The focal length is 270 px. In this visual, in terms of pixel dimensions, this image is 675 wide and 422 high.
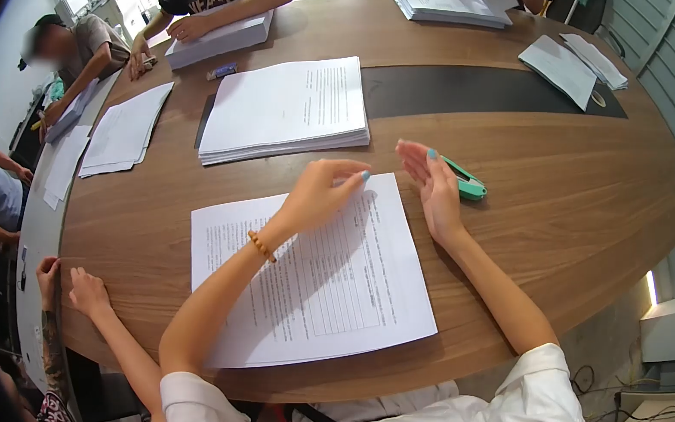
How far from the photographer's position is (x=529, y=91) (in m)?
0.450

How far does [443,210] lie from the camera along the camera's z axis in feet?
0.976

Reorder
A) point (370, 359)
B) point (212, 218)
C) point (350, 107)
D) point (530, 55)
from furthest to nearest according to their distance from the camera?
1. point (530, 55)
2. point (350, 107)
3. point (212, 218)
4. point (370, 359)

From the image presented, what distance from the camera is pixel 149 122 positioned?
1.576 feet

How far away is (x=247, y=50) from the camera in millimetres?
562

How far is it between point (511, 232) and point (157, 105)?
0.778 m

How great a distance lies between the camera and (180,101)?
0.513 m

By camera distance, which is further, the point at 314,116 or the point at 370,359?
the point at 314,116

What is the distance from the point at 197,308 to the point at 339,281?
6.51 inches

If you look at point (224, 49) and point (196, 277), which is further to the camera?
point (224, 49)

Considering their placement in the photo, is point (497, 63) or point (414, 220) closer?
point (414, 220)

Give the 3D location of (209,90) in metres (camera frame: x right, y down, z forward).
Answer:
(-0.299, -0.266, 0.508)

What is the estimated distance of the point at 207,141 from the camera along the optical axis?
43.1cm

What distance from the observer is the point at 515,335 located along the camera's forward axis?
0.845ft

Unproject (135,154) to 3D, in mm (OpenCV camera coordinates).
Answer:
(-457, -117, 457)

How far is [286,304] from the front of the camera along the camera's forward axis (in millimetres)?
301

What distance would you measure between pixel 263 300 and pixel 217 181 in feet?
0.762

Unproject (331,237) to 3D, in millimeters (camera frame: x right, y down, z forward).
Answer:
(-7, 32, 326)

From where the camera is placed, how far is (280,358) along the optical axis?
27.2cm

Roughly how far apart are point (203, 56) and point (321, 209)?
0.590m

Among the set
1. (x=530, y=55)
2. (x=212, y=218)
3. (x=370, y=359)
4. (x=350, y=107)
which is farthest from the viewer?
(x=530, y=55)

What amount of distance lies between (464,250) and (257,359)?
11.16 inches

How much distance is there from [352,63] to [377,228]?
0.350 meters
